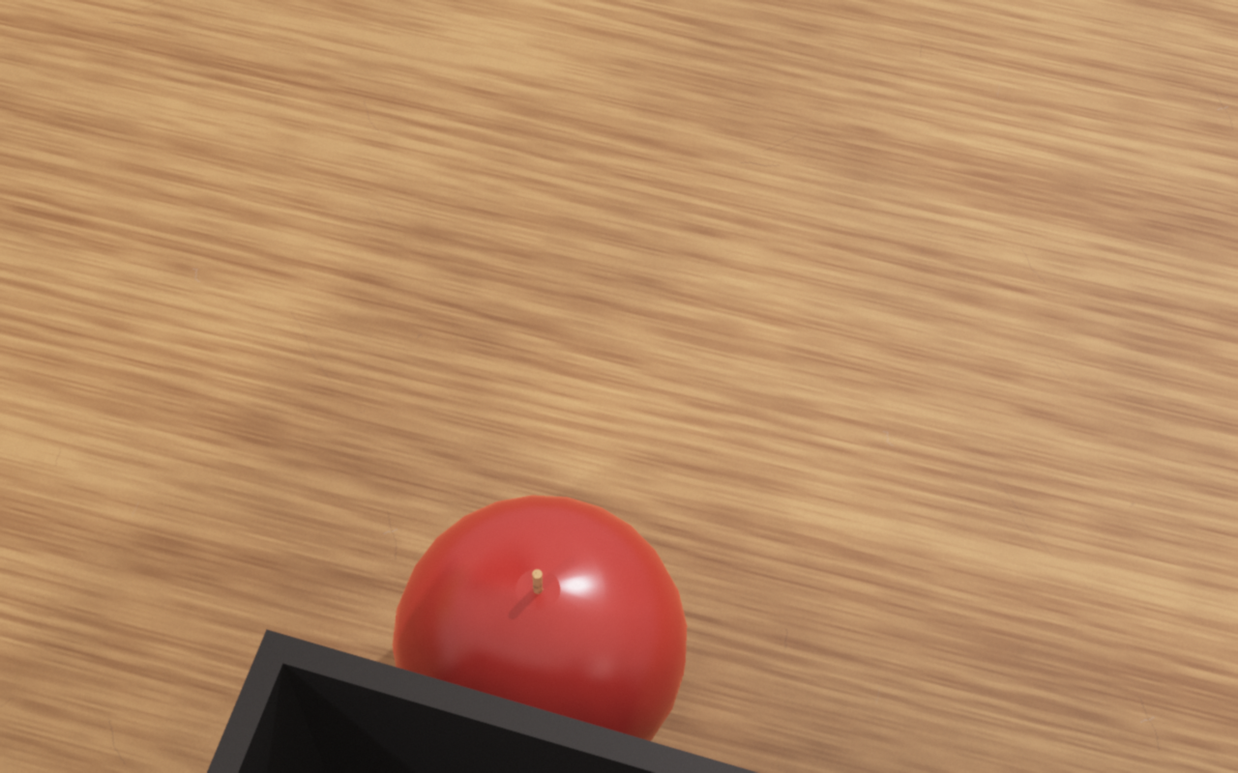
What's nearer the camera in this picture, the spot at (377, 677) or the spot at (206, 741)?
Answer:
the spot at (377, 677)
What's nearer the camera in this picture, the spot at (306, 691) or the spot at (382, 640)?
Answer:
the spot at (306, 691)
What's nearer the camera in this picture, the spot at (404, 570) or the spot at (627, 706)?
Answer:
the spot at (627, 706)
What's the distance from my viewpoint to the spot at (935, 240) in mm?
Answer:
roughly 616mm
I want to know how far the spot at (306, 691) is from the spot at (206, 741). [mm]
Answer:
roughly 115mm
